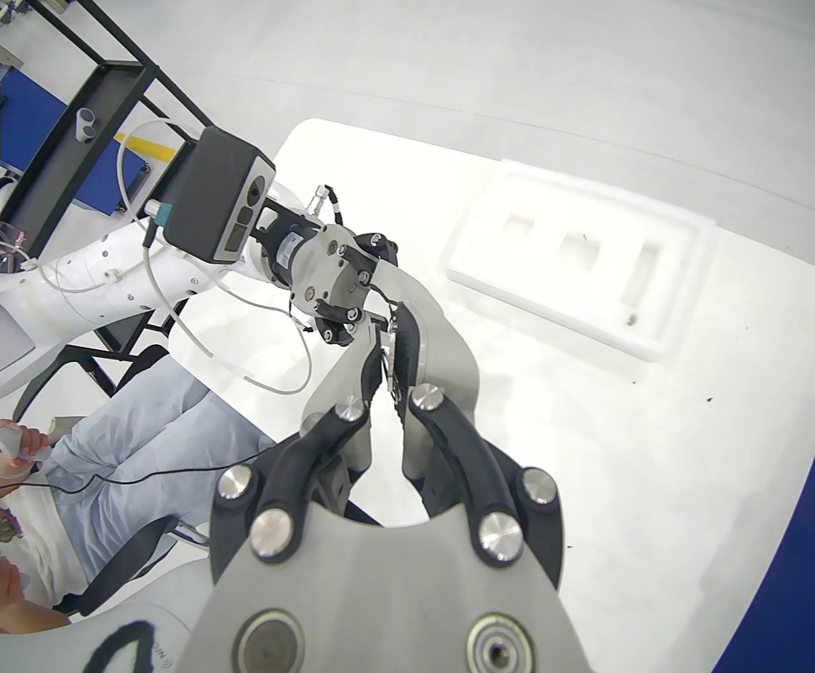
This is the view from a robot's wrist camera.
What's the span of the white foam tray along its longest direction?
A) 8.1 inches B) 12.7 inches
B) 12.7 inches
